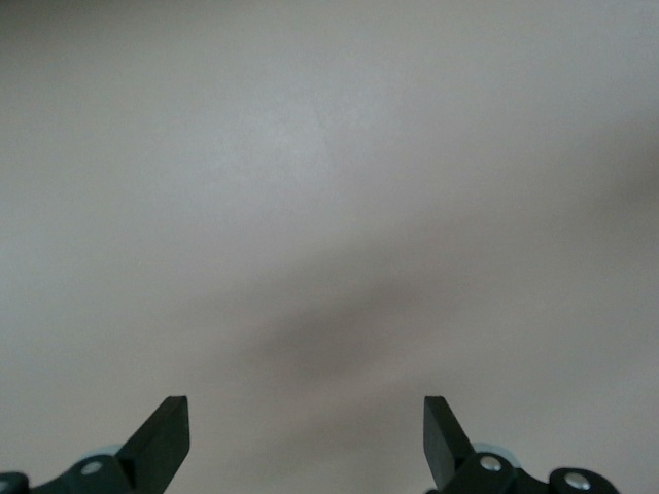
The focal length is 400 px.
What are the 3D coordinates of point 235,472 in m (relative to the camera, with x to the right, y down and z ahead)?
(-0.137, 0.312, 0.557)

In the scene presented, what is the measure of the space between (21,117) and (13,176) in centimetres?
7.2

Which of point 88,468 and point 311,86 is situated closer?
point 88,468

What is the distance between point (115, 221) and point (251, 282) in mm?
188

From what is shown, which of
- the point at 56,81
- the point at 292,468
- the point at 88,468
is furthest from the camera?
the point at 292,468

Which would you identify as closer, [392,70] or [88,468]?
[88,468]

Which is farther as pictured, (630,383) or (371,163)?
(630,383)

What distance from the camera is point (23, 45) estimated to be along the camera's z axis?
47.0 centimetres

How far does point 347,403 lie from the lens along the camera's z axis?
0.55 m

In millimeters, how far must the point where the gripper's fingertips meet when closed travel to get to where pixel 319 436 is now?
440

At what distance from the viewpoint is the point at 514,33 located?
497 millimetres

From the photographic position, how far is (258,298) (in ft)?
1.73

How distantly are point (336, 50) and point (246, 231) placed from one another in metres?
0.25

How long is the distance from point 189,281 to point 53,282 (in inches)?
6.94

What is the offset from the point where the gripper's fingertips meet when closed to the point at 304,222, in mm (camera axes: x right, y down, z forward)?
(-26, -99, 353)

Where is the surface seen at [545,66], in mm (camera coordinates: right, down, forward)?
(272, -237, 505)

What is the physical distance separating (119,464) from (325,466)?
20.46 inches

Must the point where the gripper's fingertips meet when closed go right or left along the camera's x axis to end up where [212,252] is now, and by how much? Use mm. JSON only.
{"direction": "left", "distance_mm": 145}

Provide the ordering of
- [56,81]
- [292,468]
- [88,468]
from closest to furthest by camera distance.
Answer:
[88,468], [56,81], [292,468]

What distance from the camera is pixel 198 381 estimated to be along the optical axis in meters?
0.54

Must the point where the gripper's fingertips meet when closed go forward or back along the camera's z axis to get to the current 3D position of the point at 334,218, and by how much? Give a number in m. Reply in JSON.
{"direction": "forward", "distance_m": 0.355}

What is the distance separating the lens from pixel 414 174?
1.700 feet

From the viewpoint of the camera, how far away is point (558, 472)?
10.8cm

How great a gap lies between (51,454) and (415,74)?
0.70m

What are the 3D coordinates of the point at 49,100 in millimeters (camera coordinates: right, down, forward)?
(-343, -184, 480)

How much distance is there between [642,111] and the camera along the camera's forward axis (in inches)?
20.58

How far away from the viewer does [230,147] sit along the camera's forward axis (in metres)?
0.50
